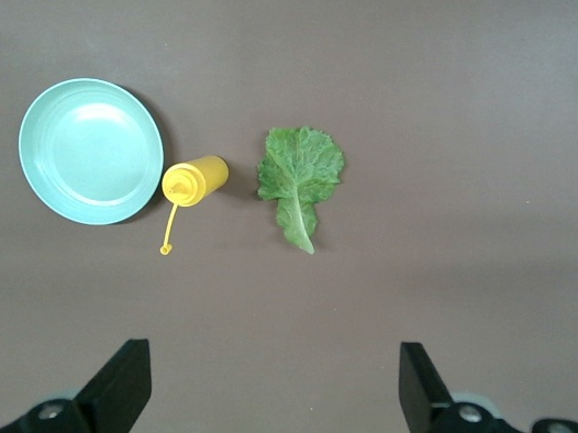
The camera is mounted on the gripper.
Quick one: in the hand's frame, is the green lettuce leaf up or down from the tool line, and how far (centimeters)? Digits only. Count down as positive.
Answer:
-5.0
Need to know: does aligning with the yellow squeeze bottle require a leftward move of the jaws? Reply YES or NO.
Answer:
YES.
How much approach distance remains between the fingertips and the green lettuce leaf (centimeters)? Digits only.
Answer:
41.9
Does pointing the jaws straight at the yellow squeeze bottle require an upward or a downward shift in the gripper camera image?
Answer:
up
